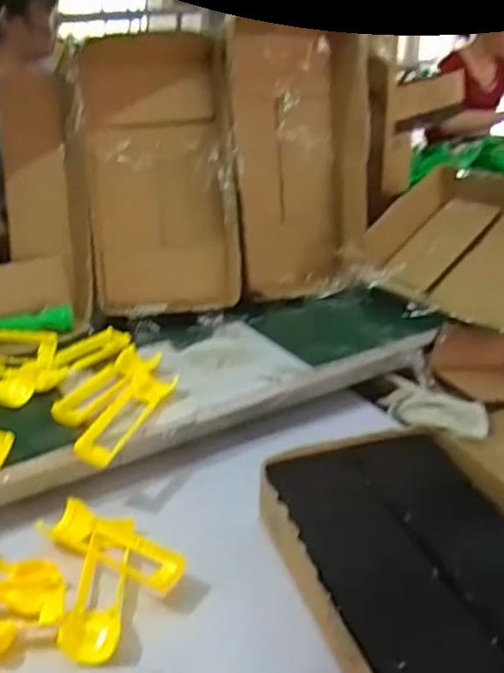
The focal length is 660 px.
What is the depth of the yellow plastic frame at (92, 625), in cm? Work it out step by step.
Endpoints: (124, 549), (82, 665)
True size ~ 11.5 cm
Apparent size = sqrt((124 - 82)**2 + (665 - 549)**2) = 123 px
Depth = focal length * true size / apparent size = 660 * 11.5 / 123 = 61.7 cm
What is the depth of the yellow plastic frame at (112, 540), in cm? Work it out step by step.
Endpoints: (60, 517), (182, 578)
True size ~ 13.7 cm
Apparent size = sqrt((182 - 60)**2 + (578 - 517)**2) = 136 px
Depth = focal length * true size / apparent size = 660 * 13.7 / 136 = 66.5 cm
